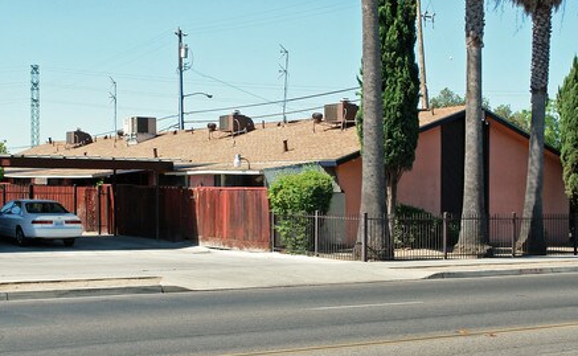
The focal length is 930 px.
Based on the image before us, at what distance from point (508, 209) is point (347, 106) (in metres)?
7.34

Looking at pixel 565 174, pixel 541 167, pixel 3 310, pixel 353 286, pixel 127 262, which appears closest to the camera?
pixel 3 310

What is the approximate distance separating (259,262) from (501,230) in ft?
41.7

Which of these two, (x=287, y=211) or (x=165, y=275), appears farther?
(x=287, y=211)

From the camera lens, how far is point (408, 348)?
11.1 metres

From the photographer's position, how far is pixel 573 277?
22.7m

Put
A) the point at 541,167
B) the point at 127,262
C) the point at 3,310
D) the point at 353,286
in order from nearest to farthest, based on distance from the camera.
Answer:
the point at 3,310
the point at 353,286
the point at 127,262
the point at 541,167

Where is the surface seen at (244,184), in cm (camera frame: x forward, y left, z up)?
(3501, 168, -25)

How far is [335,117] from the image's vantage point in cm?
3718

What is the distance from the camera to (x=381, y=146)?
25.6 m

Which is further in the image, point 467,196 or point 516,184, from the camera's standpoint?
point 516,184

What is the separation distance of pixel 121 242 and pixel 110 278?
1340 cm

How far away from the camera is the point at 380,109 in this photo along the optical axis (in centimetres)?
2541

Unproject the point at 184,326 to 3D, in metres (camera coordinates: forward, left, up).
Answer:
(13.09, 1.46, -2.07)

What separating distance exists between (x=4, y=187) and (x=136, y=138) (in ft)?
28.9

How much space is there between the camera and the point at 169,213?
3382 centimetres

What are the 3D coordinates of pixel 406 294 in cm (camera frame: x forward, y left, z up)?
(1805, -227, -225)

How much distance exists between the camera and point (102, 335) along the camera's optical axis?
1218cm

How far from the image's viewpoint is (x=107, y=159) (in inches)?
1208

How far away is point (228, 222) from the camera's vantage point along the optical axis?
99.0 feet

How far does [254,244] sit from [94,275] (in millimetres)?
9133

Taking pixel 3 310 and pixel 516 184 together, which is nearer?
pixel 3 310

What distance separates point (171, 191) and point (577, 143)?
48.9 ft
